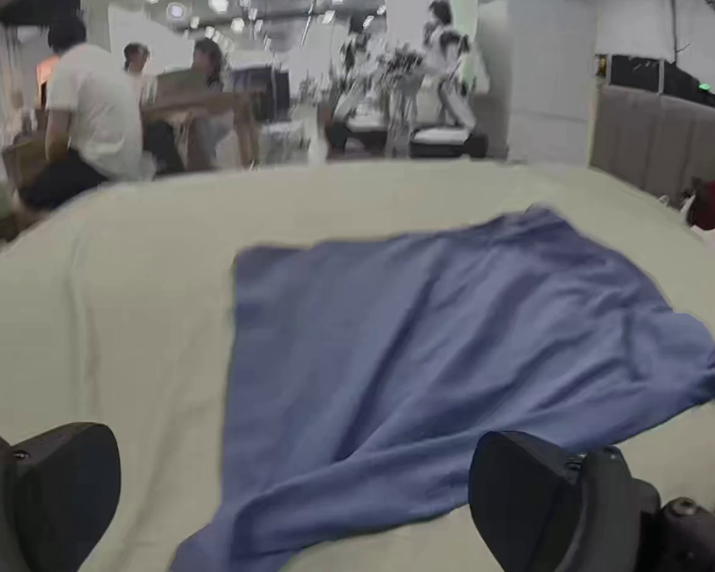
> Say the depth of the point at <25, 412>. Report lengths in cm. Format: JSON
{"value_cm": 22.5}
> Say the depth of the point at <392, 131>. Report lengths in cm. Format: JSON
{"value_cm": 380.8}
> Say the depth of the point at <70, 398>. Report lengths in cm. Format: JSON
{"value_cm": 25.4}
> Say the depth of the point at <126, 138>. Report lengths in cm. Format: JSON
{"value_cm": 122.2}
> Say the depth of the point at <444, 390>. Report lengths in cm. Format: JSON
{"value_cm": 29.5}
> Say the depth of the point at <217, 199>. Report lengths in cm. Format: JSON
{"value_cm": 79.4}
